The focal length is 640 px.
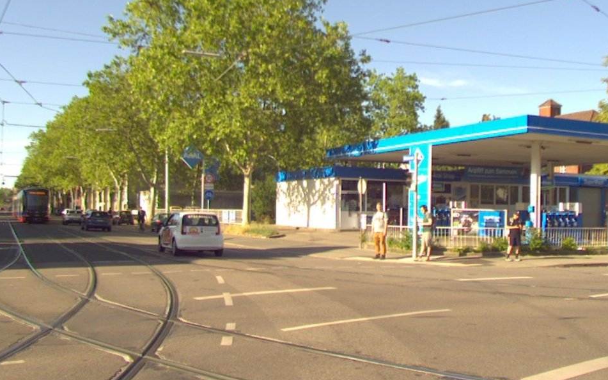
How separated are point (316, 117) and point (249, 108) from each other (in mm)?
5461

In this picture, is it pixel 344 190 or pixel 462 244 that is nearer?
pixel 462 244

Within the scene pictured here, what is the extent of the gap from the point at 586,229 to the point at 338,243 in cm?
1100

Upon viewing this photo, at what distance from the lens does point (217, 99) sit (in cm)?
3902

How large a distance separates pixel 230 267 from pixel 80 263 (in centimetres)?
419

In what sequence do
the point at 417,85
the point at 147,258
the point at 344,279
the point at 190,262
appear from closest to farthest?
1. the point at 344,279
2. the point at 190,262
3. the point at 147,258
4. the point at 417,85

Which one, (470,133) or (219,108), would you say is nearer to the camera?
(470,133)

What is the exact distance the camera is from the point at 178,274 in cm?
1415

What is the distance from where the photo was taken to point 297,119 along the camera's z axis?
37.4m

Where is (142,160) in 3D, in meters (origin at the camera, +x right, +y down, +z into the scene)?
(-14.31, -2.52, 57.46)

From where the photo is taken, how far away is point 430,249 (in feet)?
73.6

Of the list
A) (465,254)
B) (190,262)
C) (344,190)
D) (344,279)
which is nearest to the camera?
(344,279)

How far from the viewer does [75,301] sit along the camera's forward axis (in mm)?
9945

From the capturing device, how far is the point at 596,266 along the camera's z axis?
19.6 metres

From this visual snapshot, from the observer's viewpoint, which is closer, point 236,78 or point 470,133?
point 470,133

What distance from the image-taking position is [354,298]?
1009 centimetres

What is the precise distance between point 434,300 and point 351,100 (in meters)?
29.1

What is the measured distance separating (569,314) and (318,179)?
110 feet

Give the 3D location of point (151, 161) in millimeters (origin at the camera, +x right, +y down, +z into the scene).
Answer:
(-13664, -2521, 57825)

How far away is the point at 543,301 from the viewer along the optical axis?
10.2m

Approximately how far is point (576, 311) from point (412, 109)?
70.3m

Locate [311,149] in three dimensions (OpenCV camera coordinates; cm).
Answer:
(96, -473, 7784)

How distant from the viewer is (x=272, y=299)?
10.00 metres
